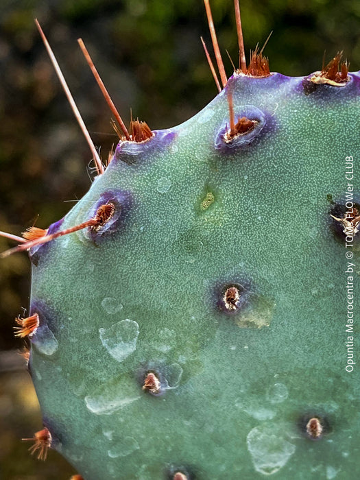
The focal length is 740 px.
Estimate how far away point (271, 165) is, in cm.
16.9
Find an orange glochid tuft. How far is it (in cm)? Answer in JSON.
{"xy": [40, 443], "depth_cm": 18.9}
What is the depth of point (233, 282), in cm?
17.1
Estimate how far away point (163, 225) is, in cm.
17.3
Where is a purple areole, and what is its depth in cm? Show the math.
Position in the image: (142, 147)
Edges: (109, 164), (176, 134)
Apparent span = sqrt((176 - 109)**2 + (164 - 134)**2) = 73 px
Real span ~ 1.7 cm
Distance from the camera = focal length * real span / apparent span = 740 * 1.7 / 73 = 17.2 cm
